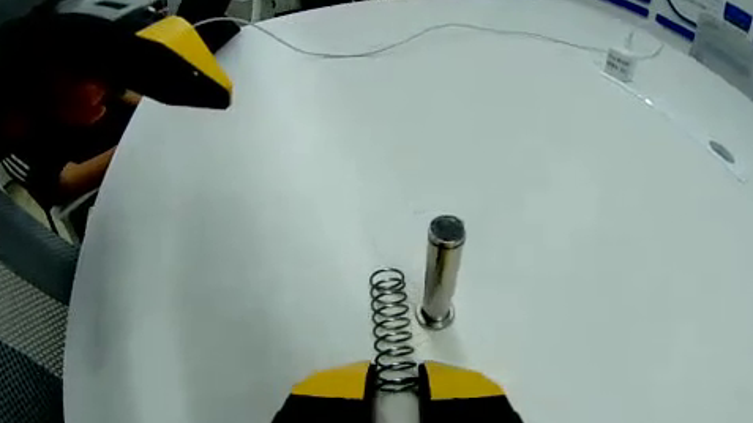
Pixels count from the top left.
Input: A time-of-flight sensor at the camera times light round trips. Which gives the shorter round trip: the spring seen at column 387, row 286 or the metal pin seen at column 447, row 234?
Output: The metal pin.
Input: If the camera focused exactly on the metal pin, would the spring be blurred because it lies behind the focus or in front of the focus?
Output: Behind the focus.
